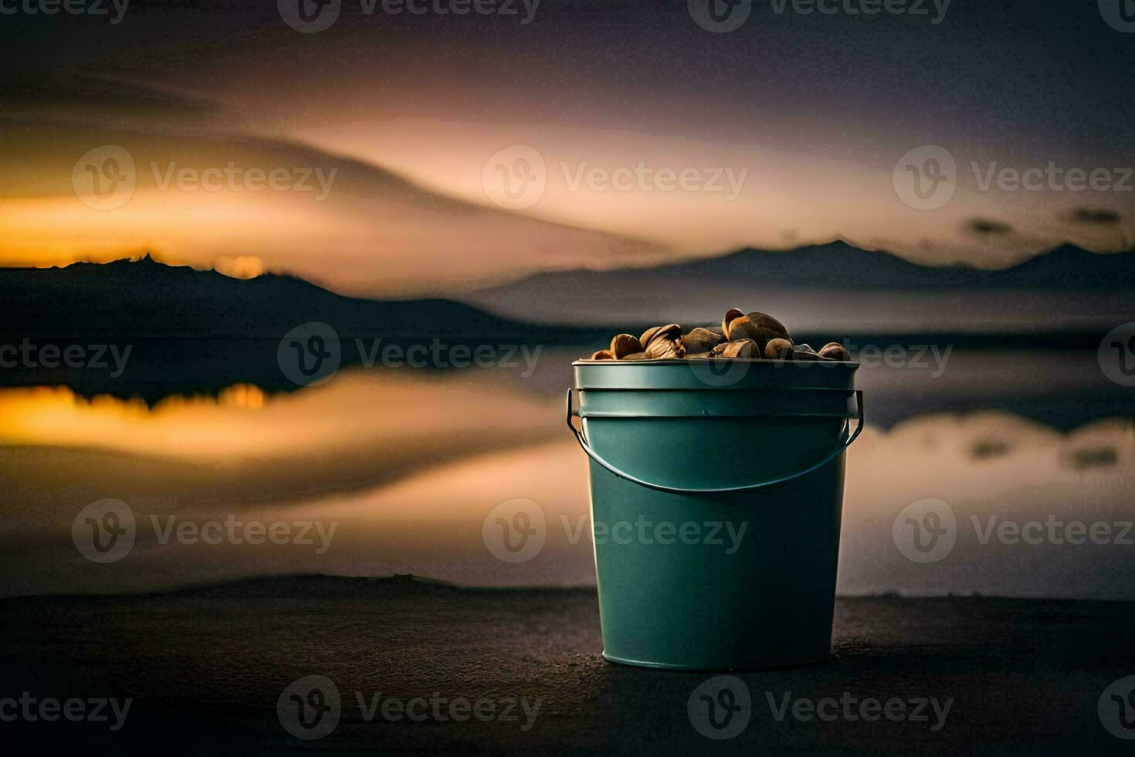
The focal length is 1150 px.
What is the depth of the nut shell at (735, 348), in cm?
339.8
